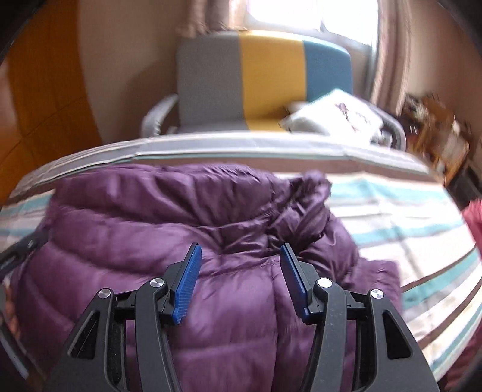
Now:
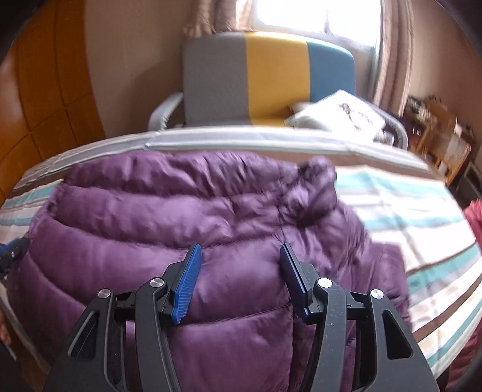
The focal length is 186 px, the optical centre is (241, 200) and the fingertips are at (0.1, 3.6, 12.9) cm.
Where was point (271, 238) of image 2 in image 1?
[259, 269]
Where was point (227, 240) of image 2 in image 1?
[216, 272]
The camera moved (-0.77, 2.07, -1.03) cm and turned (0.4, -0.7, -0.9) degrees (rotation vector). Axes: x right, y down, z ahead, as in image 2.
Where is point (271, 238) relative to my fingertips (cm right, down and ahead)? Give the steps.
Same point in image 1: (259, 269)
Lens distortion: too large to triangulate
Depth ≈ 13.6 cm
Right of the camera = (x - centre x) × depth / focal length = (271 - 241) × 13.6 / 186 = 2.2 cm
Down from the camera = (y - centre y) × depth / focal length = (238 - 200) × 13.6 / 186 = 2.8 cm
Offset = (right, down, depth) - fingertips = (2.2, 2.8, 13.6) - (0.1, 3.6, 12.9) = (2.1, -0.8, 0.7) cm
Would closing now pinch that exact spot? maybe
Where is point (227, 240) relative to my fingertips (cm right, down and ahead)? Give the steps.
Same point in image 1: (216, 272)
Lens distortion: too large to triangulate
Depth ≈ 13.7 cm
Right of the camera = (x - centre x) × depth / focal length = (227 - 241) × 13.7 / 186 = -1.0 cm
Down from the camera = (y - centre y) × depth / focal length = (240 - 200) × 13.7 / 186 = 2.9 cm
Offset = (right, down, depth) - fingertips = (-1.0, 2.9, 13.7) - (0.1, 3.6, 12.9) = (-1.1, -0.7, 0.8) cm
Would closing now pinch that exact spot? maybe
